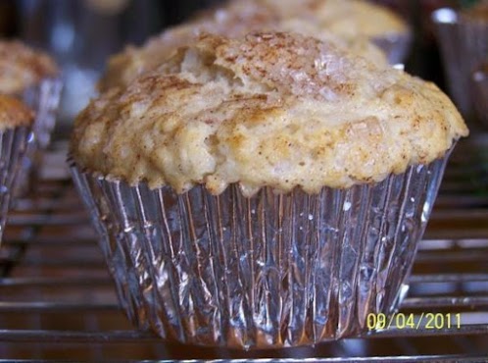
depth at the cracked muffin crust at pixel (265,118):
23.7 centimeters.
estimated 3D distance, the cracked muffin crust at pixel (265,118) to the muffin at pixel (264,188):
1.3 centimeters.
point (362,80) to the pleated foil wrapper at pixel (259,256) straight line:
3.8 centimeters.
